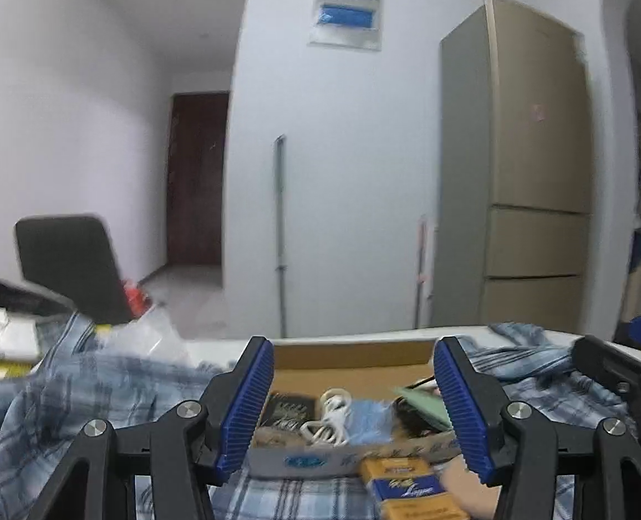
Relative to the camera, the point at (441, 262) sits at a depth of 1451 mm.
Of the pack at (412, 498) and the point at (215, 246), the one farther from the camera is the point at (215, 246).
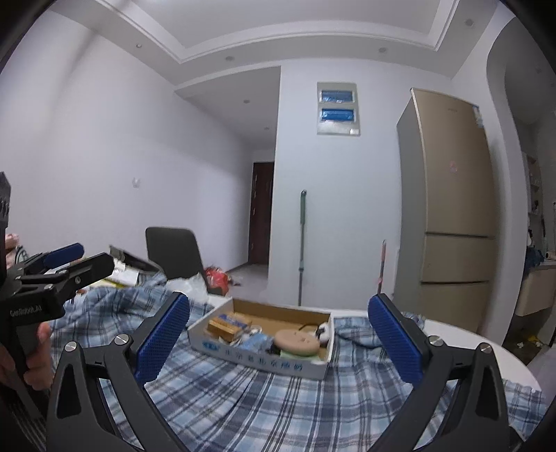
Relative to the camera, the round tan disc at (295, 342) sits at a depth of 325 mm.
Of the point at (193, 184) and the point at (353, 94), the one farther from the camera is the point at (193, 184).
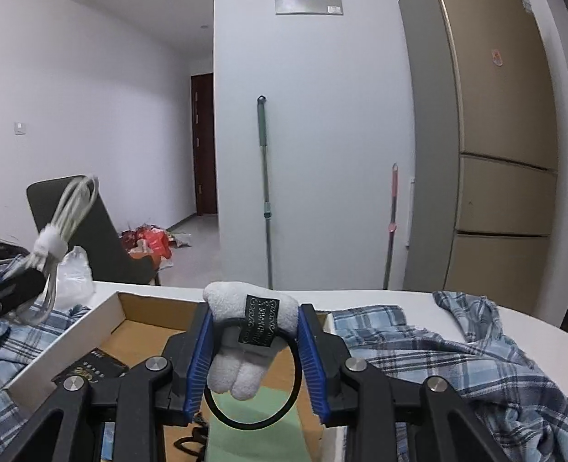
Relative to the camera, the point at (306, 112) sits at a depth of 1203 mm.
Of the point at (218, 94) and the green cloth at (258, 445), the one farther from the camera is the point at (218, 94).
